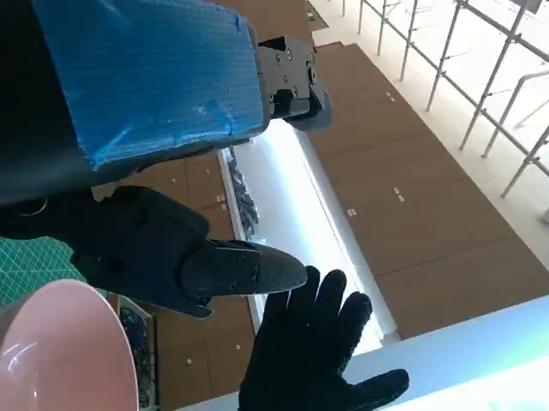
**Question:** What is the true 3D distance from the spot at x=361, y=218 to the spot at x=315, y=247 in feet?
**Answer:** 1.5

**Question:** distance from camera to the spot at x=39, y=344 in feet?
**Answer:** 0.9

**Question:** From the camera, how far is the spot at x=69, y=371 in feet?
**Answer:** 1.0

**Question:** Would the spot at x=361, y=218 be farther from the viewpoint than the spot at x=371, y=116?
**Answer:** No.

**Question:** Please compute the straight-line distance between the spot at x=371, y=116 and the spot at x=373, y=145. (Unit: feet)
**Answer:** 1.0

**Question:** Depth of the spot at x=371, y=178 from the viewer in feet?
**Answer:** 6.9

